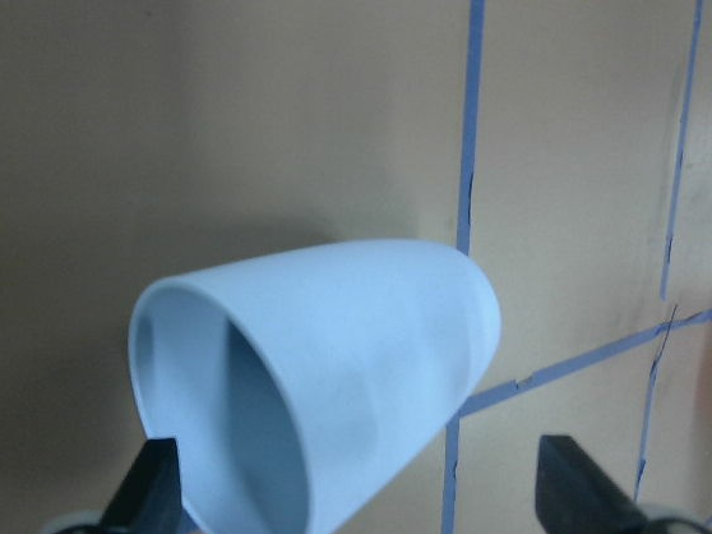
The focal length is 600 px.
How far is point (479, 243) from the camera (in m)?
0.28
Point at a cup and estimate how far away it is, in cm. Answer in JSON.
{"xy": [299, 371], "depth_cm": 12.6}
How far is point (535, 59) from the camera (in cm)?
28.1
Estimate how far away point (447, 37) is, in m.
0.24
